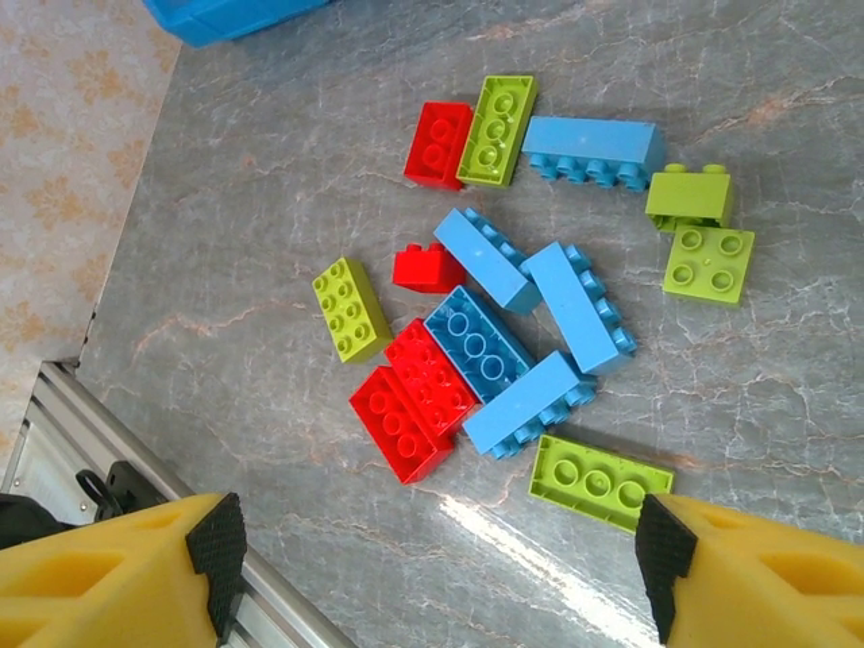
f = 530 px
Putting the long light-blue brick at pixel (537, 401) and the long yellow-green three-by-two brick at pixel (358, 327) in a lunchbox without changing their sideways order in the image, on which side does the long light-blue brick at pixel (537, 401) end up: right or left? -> right
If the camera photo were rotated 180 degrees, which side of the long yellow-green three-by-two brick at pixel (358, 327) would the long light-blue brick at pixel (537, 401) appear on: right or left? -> left
